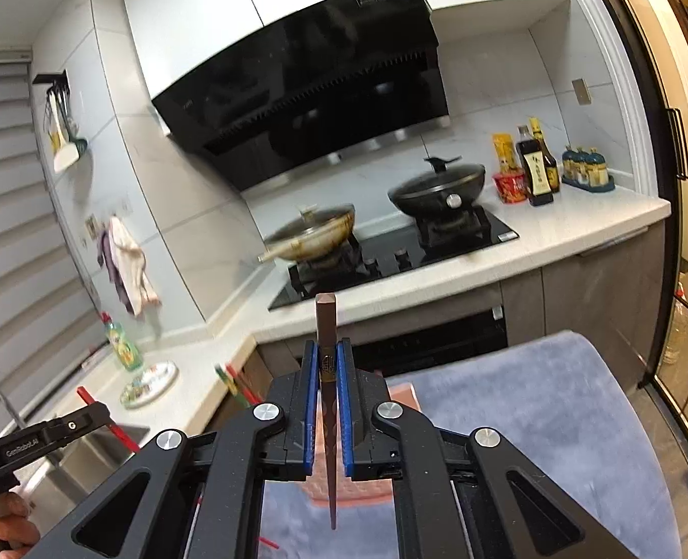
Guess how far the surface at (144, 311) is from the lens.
90.7 cm.

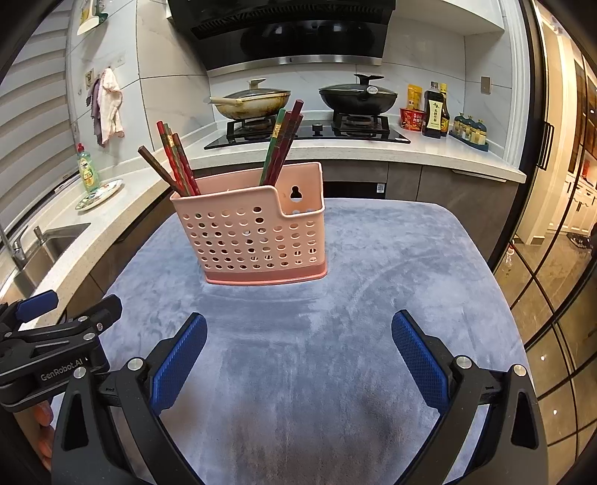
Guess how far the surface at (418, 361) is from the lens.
8.1 cm.

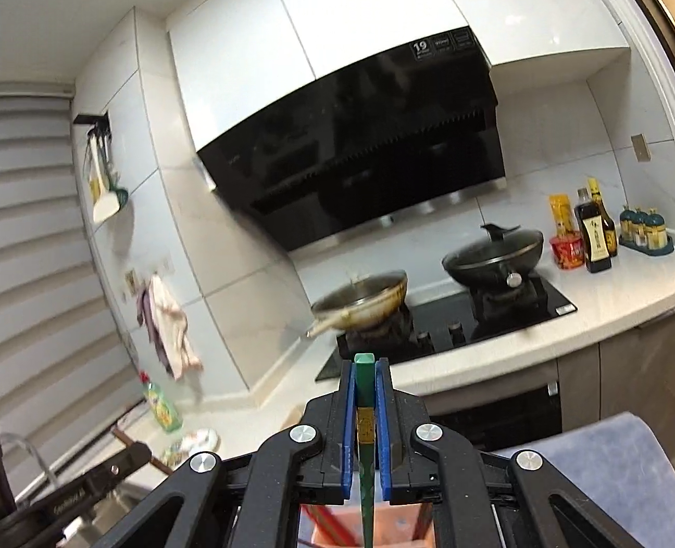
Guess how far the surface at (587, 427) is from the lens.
37.7 cm.

